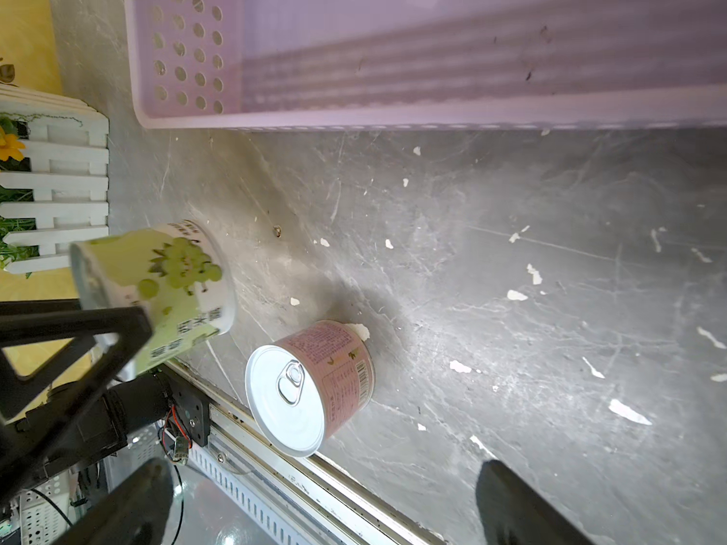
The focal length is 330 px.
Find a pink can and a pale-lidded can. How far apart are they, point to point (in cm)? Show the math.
Pink can: pixel (309, 374), depth ≈ 20.7 cm
Pale-lidded can: pixel (158, 269), depth ≈ 17.0 cm
Gap in the image plane ≈ 9.8 cm
Depth gap = 20.7 − 17.0 = 3.7 cm
Total distance = √(gap in the image plane² + depth gap²) = √(9.8² + 3.7²) = 10.5 cm
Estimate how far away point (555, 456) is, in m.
0.185
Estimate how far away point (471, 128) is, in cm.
18.0
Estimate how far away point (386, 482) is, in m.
0.261
